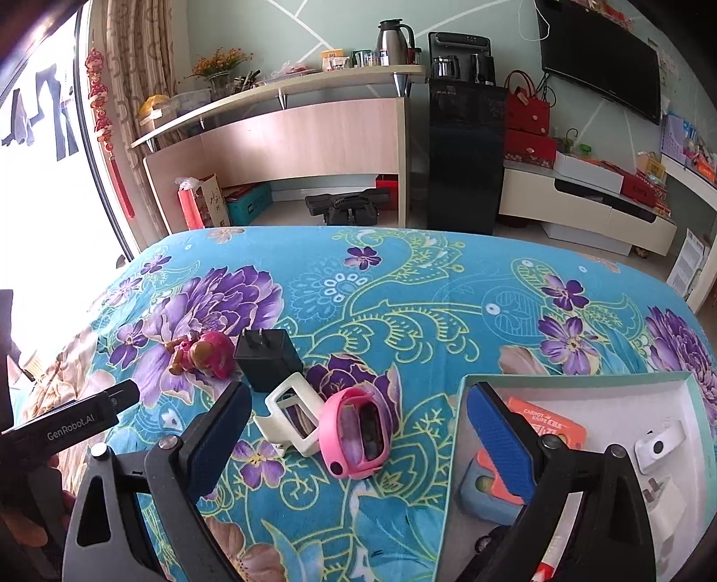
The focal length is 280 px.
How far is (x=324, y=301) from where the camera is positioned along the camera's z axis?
27.7cm

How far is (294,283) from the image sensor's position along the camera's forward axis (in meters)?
0.30

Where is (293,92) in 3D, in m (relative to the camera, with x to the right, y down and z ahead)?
(-0.325, -1.106, 1.060)

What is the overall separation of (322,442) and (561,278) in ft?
1.05

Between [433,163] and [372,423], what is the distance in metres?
1.14

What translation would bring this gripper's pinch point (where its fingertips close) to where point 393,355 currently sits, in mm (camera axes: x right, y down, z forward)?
(29, 4, 98)

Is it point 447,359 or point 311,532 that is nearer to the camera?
point 311,532

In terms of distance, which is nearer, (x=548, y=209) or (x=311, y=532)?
(x=311, y=532)

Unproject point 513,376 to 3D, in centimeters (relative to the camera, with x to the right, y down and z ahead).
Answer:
(10.9, 4.8, 16.5)

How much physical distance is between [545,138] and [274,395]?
1.51 metres

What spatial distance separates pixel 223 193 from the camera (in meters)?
1.40

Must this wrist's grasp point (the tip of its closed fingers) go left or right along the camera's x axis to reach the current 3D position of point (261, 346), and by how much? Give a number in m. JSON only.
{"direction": "left", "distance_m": 0.068}

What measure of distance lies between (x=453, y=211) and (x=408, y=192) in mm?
314

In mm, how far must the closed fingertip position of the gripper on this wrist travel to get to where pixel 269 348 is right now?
82

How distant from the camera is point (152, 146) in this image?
94.3 centimetres

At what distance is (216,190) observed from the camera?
48.27 inches

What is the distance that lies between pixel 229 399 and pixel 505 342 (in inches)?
8.81

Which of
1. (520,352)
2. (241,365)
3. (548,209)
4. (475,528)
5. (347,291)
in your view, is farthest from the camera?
(548,209)

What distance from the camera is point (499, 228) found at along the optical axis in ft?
3.97

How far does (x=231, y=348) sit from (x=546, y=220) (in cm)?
138.3

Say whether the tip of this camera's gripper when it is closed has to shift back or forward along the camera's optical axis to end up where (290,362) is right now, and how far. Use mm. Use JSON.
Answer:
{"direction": "forward", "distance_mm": 63}

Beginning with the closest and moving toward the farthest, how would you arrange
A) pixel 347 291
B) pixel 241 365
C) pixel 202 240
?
pixel 241 365 → pixel 347 291 → pixel 202 240

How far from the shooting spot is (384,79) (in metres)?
0.80

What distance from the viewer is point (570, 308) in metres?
0.24

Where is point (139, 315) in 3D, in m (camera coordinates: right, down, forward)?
(-0.294, 0.011, 0.285)

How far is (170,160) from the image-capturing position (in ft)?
3.50

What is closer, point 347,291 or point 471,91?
point 347,291
